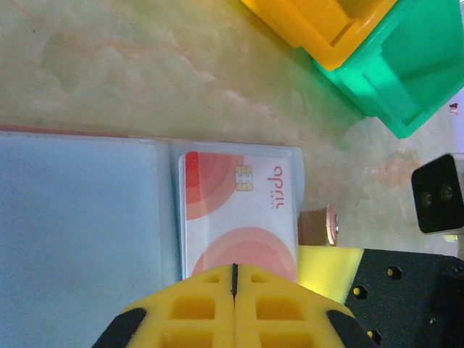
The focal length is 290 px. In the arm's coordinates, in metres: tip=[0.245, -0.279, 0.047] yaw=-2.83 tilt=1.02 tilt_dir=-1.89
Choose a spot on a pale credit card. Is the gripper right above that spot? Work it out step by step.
Pale credit card: at (239, 210)
Where the gripper would land: (199, 260)
Gap right in the image: about 0.018 m
Gap up in the image: about 0.020 m
Image right, in the arm's axes = (cos(yaw), sin(yaw)) = (cos(-2.83), sin(-2.83)) = (-0.952, -0.307)
Image up, in the arm's axes = (-sin(yaw), cos(yaw)) = (0.307, -0.952)
Move = gap right * image right + gap up * image up = 0.018 * (-0.952, -0.307) + 0.020 * (0.307, -0.952) = (-0.011, -0.025) m
Goal = tip + move = (0.245, -0.279) + (-0.011, -0.025) = (0.234, -0.304) m
Distance to move = sqrt((-0.011)^2 + (-0.025)^2) = 0.027 m
Lined up (within 0.02 m)? 0.027 >= 0.02, so no
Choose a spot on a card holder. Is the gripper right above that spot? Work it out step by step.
Card holder: at (80, 210)
Where the gripper would land: (199, 260)
Gap right in the image: about -0.043 m
Gap up in the image: about 0.015 m
Image right, in the arm's axes = (cos(yaw), sin(yaw)) = (cos(-2.83), sin(-2.83)) = (-0.952, -0.307)
Image up, in the arm's axes = (-sin(yaw), cos(yaw)) = (0.307, -0.952)
Move = gap right * image right + gap up * image up = -0.043 * (-0.952, -0.307) + 0.015 * (0.307, -0.952) = (0.046, -0.001) m
Goal = tip + move = (0.245, -0.279) + (0.046, -0.001) = (0.291, -0.280) m
Distance to move = sqrt(0.046^2 + (-0.001)^2) = 0.046 m
Lined up (within 0.02 m)? 0.046 >= 0.02, so no
